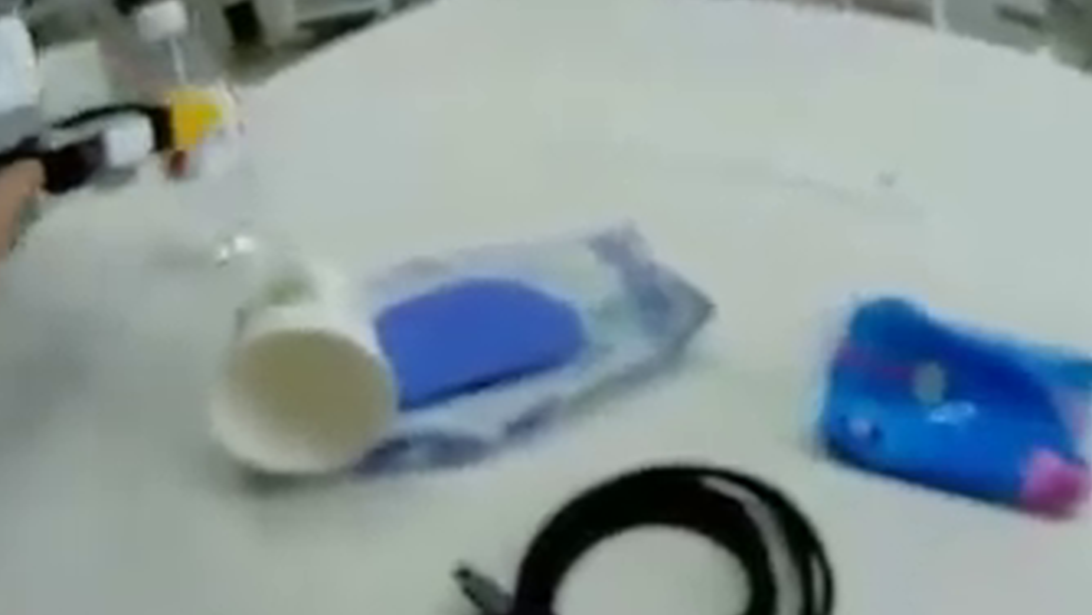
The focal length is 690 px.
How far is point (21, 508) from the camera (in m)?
0.292
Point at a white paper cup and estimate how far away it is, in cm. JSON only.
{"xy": [308, 394], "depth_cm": 26.1}
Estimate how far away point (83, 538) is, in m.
0.275
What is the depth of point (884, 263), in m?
0.346
